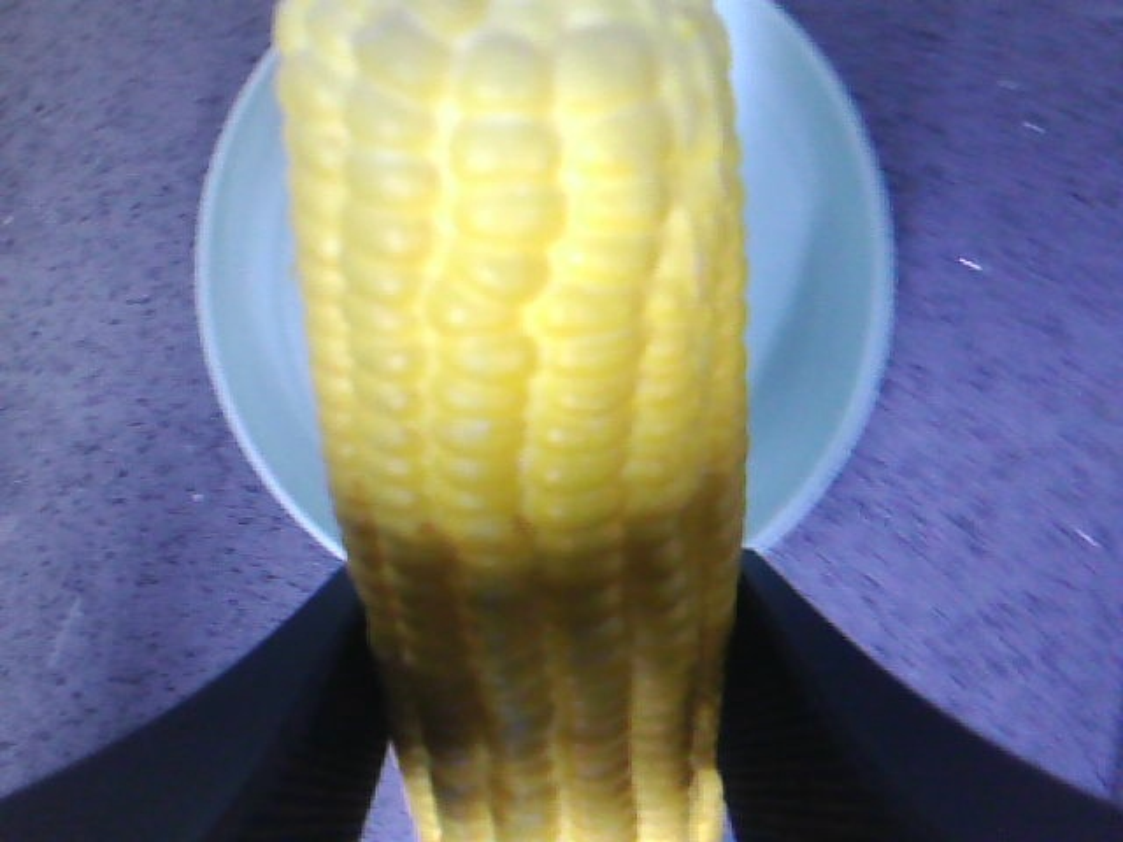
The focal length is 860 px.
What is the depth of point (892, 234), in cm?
25.2
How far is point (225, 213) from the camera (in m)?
0.259
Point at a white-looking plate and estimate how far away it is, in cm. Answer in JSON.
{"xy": [820, 235], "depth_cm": 24.6}
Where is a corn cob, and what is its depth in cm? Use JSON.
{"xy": [516, 188], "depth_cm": 6.7}
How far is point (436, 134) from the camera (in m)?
0.066
